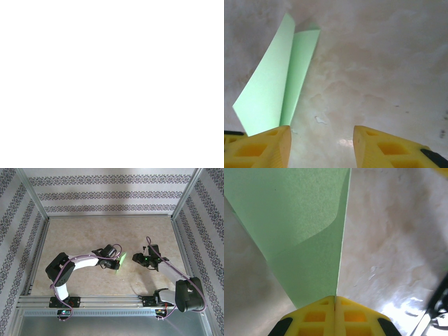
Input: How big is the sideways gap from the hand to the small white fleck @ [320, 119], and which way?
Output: left by 0.001 meters
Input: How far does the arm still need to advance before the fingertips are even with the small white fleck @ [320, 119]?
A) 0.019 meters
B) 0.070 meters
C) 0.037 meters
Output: B
